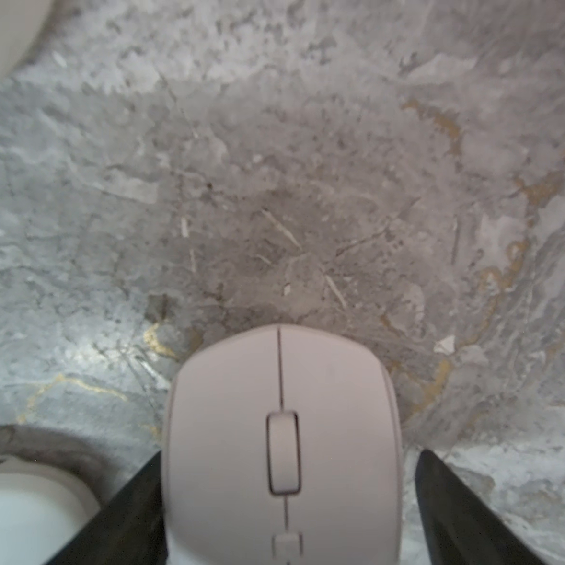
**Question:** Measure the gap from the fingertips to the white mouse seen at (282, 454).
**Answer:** 3cm

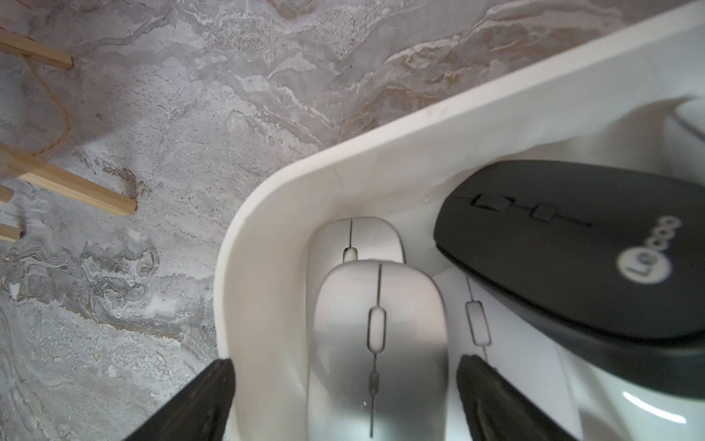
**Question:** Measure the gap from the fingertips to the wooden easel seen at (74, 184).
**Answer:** 23cm

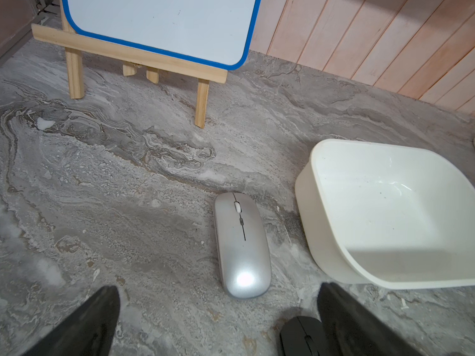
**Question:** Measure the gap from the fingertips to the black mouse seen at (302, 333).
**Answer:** 16cm

